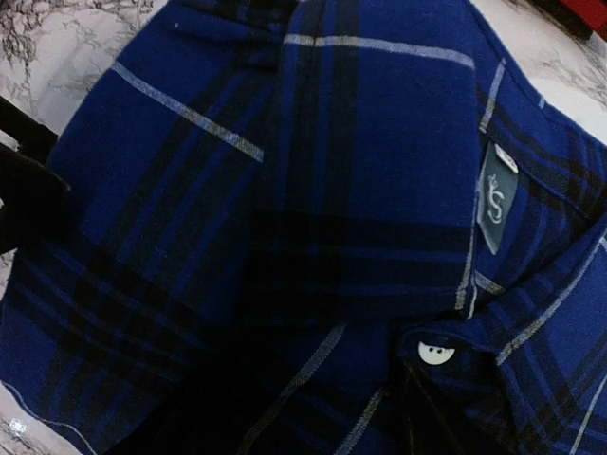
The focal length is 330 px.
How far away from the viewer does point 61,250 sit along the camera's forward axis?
0.076 m

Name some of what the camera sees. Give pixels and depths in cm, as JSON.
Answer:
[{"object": "white button", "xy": [435, 354], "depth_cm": 8.4}, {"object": "grey neck label", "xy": [497, 197], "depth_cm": 8.8}]

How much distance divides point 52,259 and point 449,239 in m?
0.107

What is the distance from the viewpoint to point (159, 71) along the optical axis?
0.262 feet

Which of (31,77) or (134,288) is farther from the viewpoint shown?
(31,77)

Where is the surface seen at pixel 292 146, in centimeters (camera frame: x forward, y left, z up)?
(7.3, 0.1, 1.8)

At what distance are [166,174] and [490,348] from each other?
101 millimetres

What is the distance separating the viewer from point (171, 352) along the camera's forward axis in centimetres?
8.2

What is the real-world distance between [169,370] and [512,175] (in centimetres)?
12.3

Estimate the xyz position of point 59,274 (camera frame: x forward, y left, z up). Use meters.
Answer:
(0.076, 0.068, -0.014)

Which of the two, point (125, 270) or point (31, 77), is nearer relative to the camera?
point (125, 270)

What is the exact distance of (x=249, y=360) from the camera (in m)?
0.084

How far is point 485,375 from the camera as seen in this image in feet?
0.264

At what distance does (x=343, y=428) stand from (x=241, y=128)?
87 mm

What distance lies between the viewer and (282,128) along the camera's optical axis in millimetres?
73

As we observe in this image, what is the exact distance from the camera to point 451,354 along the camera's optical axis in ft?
0.272

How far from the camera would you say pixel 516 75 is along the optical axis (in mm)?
96
